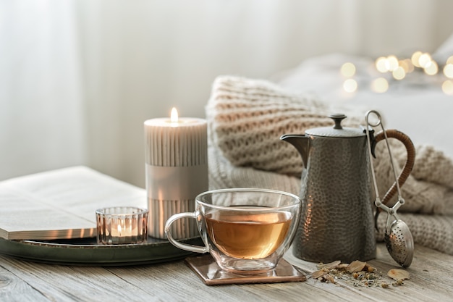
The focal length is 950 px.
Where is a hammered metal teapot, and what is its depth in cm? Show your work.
Pixel: (338, 192)
Edges: (332, 260), (344, 115)
Apparent size = √((344 − 332)² + (260 − 115)²) = 145 px
Physical size ≈ 14.7 cm
Depth = focal length × physical size / apparent size = 950 × 14.7 / 145 = 96.3 cm
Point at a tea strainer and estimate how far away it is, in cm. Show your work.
Pixel: (394, 221)
Edges: (370, 110), (405, 266)
Apparent size = √((405 − 370)² + (266 − 110)²) = 160 px
Physical size ≈ 15.9 cm
Depth = focal length × physical size / apparent size = 950 × 15.9 / 160 = 94.4 cm
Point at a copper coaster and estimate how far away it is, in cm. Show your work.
Pixel: (231, 278)
Edges: (187, 263), (305, 278)
Apparent size = √((305 − 187)² + (278 − 263)²) = 119 px
Physical size ≈ 11.6 cm
Depth = focal length × physical size / apparent size = 950 × 11.6 / 119 = 92.6 cm
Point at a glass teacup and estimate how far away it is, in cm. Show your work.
Pixel: (243, 227)
Edges: (165, 230), (298, 223)
Apparent size = √((298 − 165)² + (230 − 223)²) = 133 px
Physical size ≈ 12.8 cm
Depth = focal length × physical size / apparent size = 950 × 12.8 / 133 = 91.4 cm
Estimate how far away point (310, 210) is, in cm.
97.4
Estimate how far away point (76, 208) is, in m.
1.066
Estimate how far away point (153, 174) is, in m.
0.996
